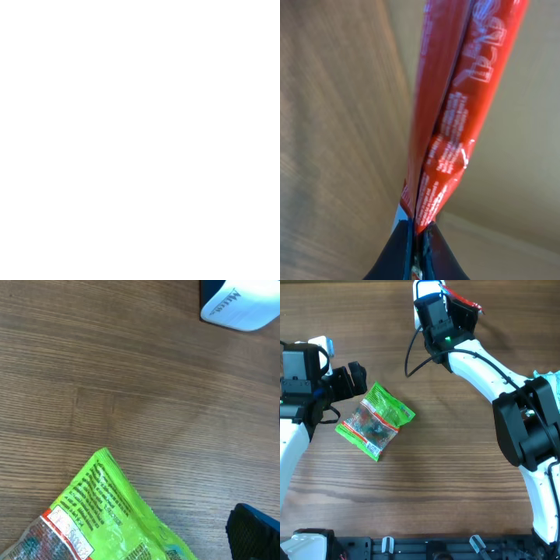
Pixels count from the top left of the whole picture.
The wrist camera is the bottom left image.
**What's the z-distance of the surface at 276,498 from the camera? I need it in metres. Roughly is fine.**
0.35 metres.

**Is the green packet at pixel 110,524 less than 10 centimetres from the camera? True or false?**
False.

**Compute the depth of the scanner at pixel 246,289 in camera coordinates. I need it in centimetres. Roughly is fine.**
31 centimetres.

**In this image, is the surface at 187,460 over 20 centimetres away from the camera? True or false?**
True.

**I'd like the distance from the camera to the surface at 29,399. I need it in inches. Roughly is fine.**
10 inches.

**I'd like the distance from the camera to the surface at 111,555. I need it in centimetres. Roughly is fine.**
23 centimetres.

